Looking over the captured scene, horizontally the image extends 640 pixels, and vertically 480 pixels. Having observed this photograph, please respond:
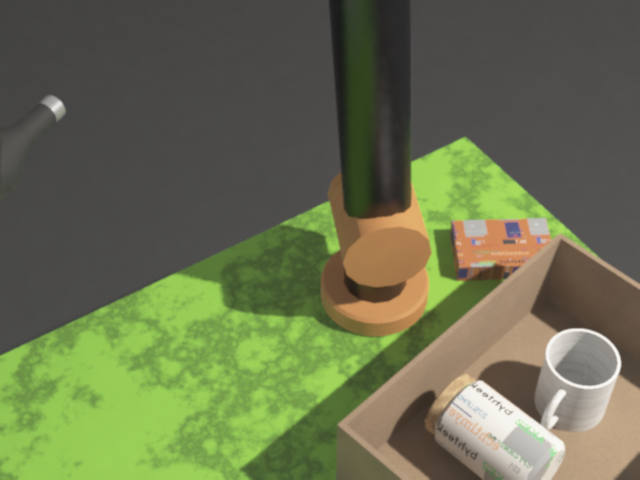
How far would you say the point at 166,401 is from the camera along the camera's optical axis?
1.330 metres

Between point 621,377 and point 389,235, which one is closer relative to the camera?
point 389,235

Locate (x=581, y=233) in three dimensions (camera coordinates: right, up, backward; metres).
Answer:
(0.614, 0.015, -2.531)

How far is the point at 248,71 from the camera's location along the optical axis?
2.933 metres

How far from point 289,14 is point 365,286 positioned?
188.2 cm

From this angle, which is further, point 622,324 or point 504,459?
point 622,324

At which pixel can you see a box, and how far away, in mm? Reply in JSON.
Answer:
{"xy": [495, 246], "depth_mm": 1463}

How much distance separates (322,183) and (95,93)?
69.3 cm

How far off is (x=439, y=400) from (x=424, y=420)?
8.1 centimetres

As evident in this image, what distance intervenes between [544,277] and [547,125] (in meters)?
1.472

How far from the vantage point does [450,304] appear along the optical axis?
143.4 centimetres

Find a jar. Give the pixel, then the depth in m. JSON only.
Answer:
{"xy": [492, 433], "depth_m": 1.198}

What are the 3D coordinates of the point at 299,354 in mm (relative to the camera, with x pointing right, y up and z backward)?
(-26, -146, -1378)

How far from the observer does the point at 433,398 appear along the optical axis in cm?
132.7

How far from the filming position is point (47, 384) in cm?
134.7

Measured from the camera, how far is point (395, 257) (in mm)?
1301

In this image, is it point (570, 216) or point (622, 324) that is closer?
point (622, 324)

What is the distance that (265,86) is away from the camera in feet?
9.483

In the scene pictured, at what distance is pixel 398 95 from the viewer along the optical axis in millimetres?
1142
